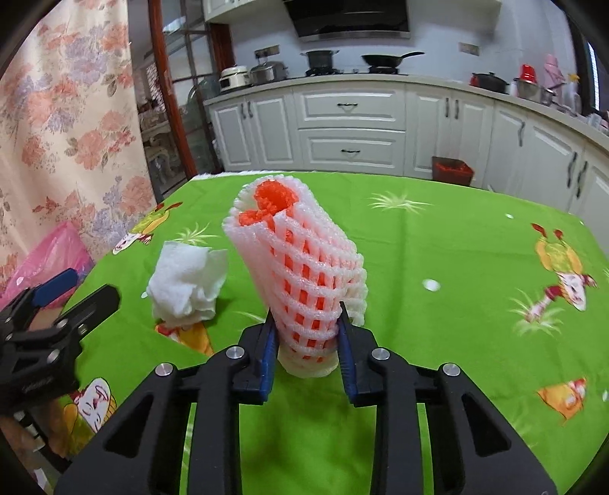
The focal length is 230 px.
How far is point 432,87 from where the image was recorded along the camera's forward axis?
978 mm

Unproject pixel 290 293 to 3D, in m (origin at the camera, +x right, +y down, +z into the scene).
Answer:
(-0.006, 0.017, 0.096)

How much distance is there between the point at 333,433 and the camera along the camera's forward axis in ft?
0.335

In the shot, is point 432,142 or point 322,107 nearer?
point 432,142

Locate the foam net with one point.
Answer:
(301,274)

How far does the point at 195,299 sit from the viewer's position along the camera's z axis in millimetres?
156

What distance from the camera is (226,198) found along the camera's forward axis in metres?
0.336

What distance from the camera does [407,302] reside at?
162 mm

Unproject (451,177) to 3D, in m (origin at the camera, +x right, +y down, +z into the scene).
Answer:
(0.824, -0.418, 1.093)

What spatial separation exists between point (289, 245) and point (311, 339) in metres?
0.044

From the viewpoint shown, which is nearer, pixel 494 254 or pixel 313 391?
pixel 313 391

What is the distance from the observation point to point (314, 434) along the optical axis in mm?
103

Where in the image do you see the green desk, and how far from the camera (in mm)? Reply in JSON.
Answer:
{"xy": [437, 244], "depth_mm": 204}

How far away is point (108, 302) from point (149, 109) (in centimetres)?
217.8

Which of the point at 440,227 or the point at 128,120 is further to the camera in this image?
the point at 128,120

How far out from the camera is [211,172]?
2.029 m

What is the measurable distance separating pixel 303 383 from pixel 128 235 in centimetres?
36.7

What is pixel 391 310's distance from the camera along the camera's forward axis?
160 millimetres

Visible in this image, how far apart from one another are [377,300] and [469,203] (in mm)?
208
